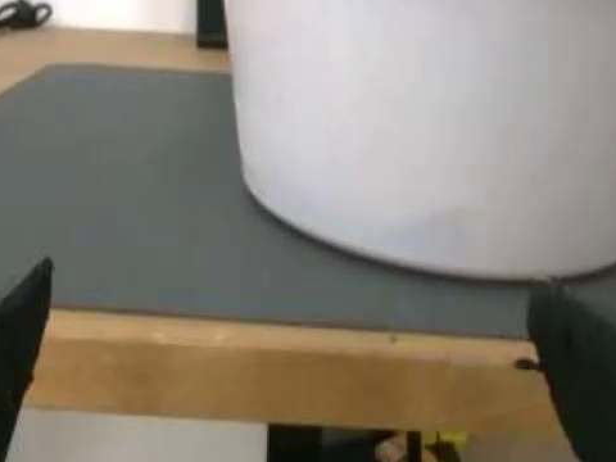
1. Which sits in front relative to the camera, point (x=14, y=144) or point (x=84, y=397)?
Point (x=84, y=397)
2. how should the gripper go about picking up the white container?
it looks too wide to grab around the body, so try pinching it by the rim if that can be reached.
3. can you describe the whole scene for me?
the view is close to the edge of a light wooden table covered with a dark grey mat, and a large white container with a curved side takes up much of the upper right. two dark gripper fingertips poke in from the left and right edges. some blurry dark and yellow items show below the table, and a black cable is in the top left corner.
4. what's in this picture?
a big white rounded container sits on a dark grey mat on a wooden table, with dark gripper fingers at the sides of the view.
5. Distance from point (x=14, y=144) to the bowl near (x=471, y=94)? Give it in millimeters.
268 millimetres
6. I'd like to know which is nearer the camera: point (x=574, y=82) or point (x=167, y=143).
Point (x=574, y=82)
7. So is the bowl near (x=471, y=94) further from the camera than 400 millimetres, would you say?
No
